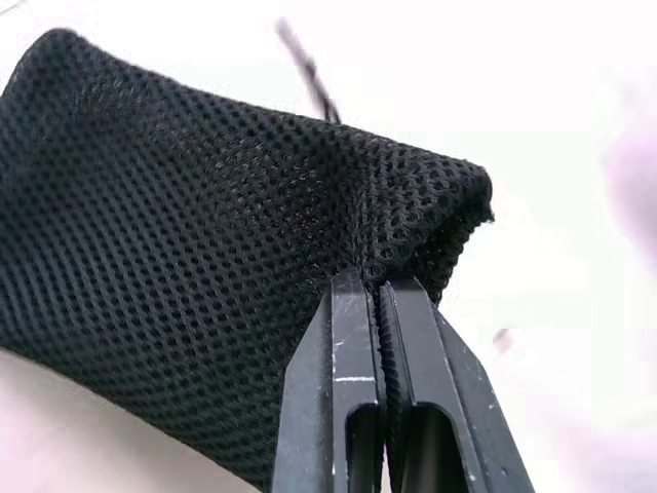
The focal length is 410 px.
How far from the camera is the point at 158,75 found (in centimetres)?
11.7

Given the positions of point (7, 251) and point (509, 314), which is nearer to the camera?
point (7, 251)

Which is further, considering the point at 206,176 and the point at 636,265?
the point at 636,265

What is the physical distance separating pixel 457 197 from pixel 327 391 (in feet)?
0.158

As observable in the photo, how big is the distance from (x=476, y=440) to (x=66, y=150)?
5.04 inches

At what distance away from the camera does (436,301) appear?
0.091 metres

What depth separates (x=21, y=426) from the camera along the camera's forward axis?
0.121m

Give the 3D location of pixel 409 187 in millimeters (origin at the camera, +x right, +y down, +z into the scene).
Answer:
(17, -13, 85)

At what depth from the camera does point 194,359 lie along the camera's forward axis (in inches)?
4.05

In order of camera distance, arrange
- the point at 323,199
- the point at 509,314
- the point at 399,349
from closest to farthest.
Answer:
1. the point at 399,349
2. the point at 323,199
3. the point at 509,314

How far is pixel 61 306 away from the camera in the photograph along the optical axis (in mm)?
110

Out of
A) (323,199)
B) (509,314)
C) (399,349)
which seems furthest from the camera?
(509,314)

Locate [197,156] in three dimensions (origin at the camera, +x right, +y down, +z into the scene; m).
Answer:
(-0.036, -0.025, 0.112)

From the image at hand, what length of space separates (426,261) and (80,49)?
0.117m

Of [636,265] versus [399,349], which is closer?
[399,349]

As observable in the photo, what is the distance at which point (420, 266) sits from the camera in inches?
3.40

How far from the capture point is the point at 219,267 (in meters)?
0.106

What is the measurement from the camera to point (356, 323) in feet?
0.222

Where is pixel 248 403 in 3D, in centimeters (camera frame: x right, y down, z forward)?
(-2.0, 3.8, 9.9)

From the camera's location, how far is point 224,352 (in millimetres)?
102

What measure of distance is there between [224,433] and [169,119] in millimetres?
86

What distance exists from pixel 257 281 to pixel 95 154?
6.3 centimetres
